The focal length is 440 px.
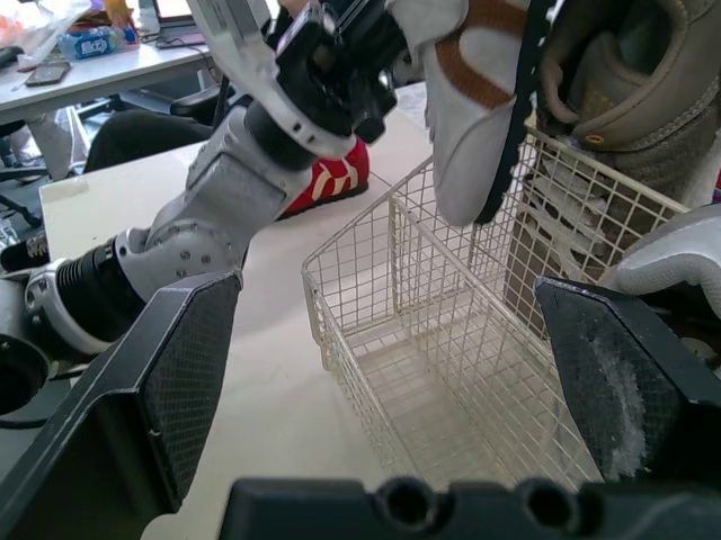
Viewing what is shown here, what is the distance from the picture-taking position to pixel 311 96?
0.198m

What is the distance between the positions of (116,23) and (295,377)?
118.4 centimetres

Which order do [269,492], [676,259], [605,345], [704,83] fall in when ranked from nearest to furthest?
[269,492] < [605,345] < [676,259] < [704,83]

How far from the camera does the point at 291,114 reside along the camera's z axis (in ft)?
0.652

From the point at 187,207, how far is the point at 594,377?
210 mm

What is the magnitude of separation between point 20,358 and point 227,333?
7.77 inches

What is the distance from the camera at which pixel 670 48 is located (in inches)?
6.35

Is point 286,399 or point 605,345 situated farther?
point 286,399

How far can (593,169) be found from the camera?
0.672 feet

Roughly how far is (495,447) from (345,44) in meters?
0.258

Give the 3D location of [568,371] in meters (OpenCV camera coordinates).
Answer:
(0.042, 0.020, 0.088)

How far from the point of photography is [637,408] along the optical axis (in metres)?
0.066

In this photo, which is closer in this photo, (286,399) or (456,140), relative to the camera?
(456,140)

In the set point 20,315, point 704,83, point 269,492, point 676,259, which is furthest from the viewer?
point 20,315

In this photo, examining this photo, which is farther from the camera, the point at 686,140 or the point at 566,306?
the point at 686,140

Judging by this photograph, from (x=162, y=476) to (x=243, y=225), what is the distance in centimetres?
18.6

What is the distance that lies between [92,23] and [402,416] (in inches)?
51.87

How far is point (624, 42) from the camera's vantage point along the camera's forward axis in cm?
18.2

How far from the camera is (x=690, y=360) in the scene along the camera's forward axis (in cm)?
6.2

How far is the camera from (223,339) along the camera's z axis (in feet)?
0.304

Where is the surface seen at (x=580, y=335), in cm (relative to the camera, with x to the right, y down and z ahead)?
(4.2, 1.2, 8.3)

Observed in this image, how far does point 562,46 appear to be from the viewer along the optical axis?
0.191 meters

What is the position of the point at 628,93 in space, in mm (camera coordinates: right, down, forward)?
(110, -72, 178)
